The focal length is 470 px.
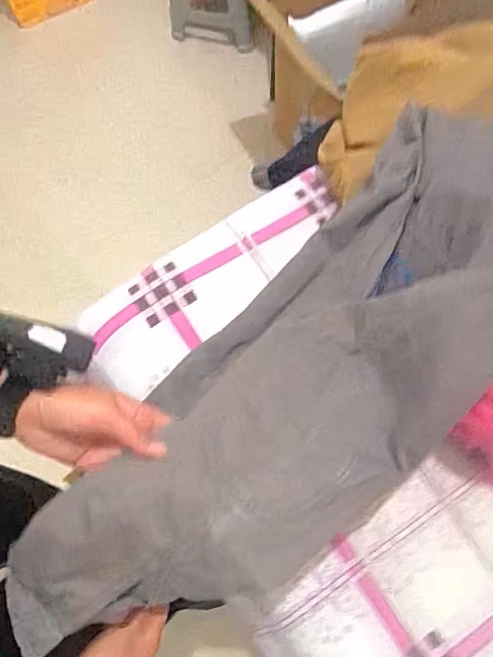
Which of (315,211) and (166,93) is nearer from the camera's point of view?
(315,211)

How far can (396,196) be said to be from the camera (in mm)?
578

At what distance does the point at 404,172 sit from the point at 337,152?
188 millimetres

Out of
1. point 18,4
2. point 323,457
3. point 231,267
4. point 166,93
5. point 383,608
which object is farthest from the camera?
point 166,93

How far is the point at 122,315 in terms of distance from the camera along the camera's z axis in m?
0.713

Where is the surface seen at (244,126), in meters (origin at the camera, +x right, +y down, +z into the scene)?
(0.005, -0.664, 1.705)

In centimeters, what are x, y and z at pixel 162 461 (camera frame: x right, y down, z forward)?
(-6.6, 10.7, 37.1)

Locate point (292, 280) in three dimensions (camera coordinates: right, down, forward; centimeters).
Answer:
(6.0, -5.7, 60.2)

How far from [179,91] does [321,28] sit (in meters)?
0.978

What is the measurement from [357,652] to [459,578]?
16.3 cm

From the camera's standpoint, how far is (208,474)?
365 millimetres

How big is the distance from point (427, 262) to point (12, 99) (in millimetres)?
2103

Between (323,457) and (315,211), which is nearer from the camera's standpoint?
(323,457)

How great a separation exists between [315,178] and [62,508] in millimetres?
627

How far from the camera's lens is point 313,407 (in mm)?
448

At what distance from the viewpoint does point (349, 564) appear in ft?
1.854

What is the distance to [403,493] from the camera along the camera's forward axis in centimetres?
59.2

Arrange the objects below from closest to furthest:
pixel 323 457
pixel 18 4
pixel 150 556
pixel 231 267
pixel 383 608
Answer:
1. pixel 150 556
2. pixel 323 457
3. pixel 383 608
4. pixel 231 267
5. pixel 18 4

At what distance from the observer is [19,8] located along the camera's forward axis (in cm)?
178.2

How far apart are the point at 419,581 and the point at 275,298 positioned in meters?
0.411

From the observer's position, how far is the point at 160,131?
2.096 metres

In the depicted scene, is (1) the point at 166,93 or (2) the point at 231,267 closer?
(2) the point at 231,267

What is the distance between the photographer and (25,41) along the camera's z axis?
2.216 m
